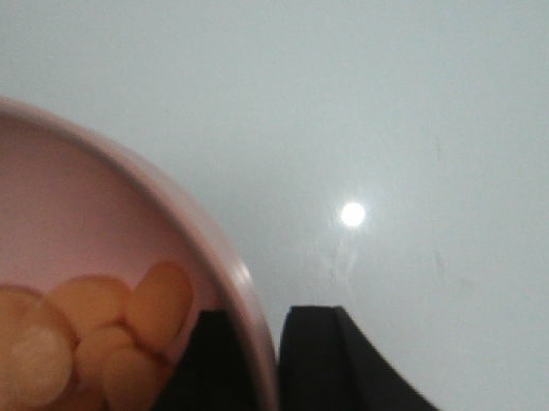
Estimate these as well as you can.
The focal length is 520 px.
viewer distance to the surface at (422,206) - 38.9 cm
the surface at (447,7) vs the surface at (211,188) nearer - the surface at (211,188)
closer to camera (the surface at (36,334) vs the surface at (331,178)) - the surface at (36,334)
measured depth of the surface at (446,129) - 42.1 cm
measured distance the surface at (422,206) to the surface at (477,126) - 8.7 cm
